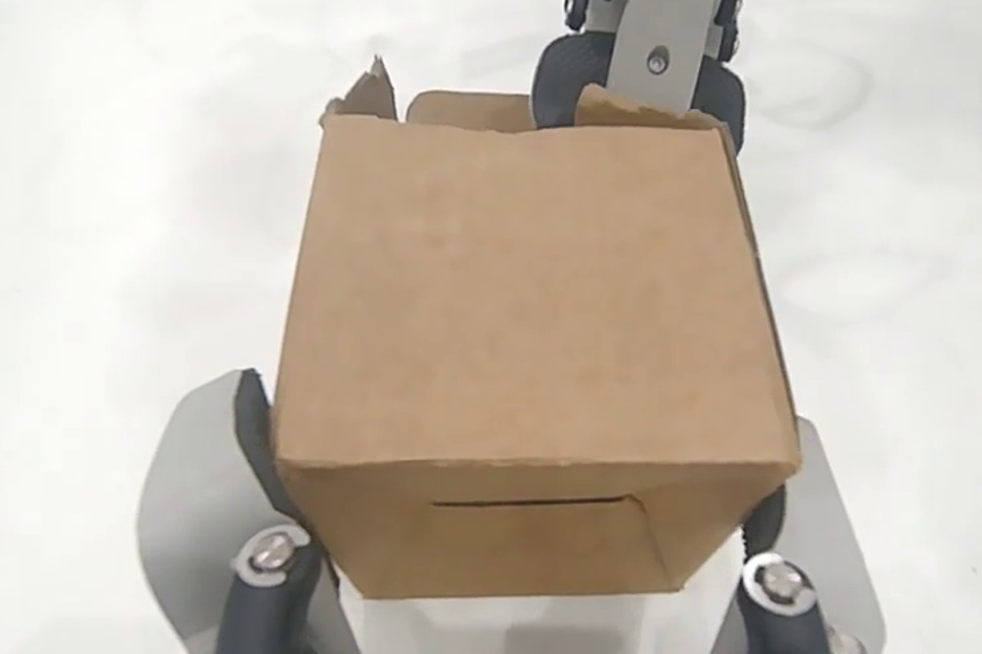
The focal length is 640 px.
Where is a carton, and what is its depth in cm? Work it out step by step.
Position in the image: (533, 319)
Opposite edges: (281, 358), (782, 358)
Span in the image = 782 − 281 = 501 px
Real span ≈ 7.6 cm
Distance from the camera = focal length × real span / span in the image = 640 × 7.6 / 501 = 9.7 cm
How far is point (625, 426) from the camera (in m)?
0.090
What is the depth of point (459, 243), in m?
0.108
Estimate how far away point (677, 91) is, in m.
0.152
